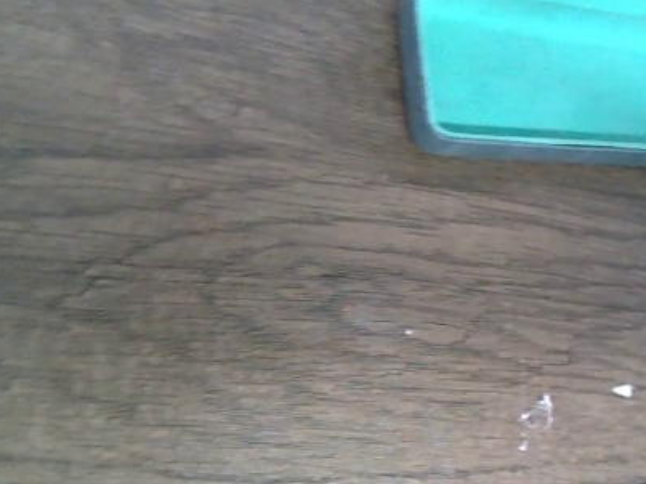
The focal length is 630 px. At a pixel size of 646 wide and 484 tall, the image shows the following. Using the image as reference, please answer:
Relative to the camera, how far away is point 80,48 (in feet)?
0.687

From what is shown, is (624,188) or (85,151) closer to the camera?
(85,151)

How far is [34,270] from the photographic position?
18.9 cm

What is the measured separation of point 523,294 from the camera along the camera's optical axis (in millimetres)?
230

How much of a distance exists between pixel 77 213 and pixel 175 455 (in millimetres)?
78

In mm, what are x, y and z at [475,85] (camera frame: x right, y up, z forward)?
(59, 60, 242)

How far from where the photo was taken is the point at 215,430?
0.625 ft

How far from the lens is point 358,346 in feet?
0.685

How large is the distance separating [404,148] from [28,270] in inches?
5.11

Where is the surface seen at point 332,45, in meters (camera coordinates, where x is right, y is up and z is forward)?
(0.004, 0.070, 0.234)

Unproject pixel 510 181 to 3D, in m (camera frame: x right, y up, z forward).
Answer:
(0.073, 0.023, 0.241)

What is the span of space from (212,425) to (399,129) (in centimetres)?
12.3

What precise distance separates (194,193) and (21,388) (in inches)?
3.00

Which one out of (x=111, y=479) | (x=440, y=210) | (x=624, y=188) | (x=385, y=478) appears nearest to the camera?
(x=111, y=479)

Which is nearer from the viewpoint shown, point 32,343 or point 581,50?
point 32,343

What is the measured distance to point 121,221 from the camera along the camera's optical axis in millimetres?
199

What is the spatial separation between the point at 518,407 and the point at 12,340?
16.5 centimetres

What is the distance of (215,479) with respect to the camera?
18.7 centimetres

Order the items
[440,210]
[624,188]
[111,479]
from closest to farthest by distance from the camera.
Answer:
[111,479], [440,210], [624,188]

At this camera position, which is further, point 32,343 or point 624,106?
point 624,106

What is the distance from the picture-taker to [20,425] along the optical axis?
17.8cm

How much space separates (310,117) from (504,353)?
0.358 ft

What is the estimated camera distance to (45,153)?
0.651 feet
